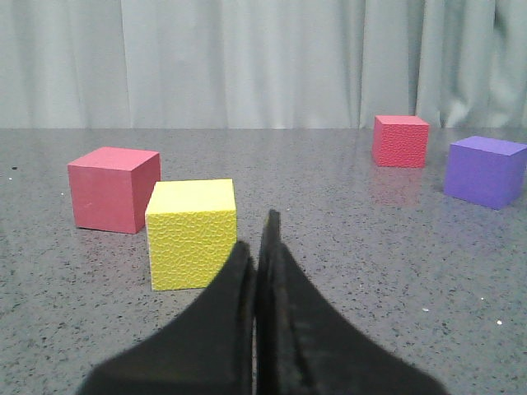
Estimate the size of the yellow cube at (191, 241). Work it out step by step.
Real size ≈ 8.3 cm
Opposite edges: (188, 180), (194, 287)
Apparent size = √((194 - 188)² + (287 - 180)²) = 107 px
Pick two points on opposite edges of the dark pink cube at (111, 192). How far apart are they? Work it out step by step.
Real size ≈ 8.1 cm
Opposite edges: (108, 230), (116, 147)
Apparent size = √((116 - 108)² + (230 - 147)²) = 83 px
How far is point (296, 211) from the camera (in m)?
0.414
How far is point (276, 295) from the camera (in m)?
0.083
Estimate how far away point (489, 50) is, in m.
0.766
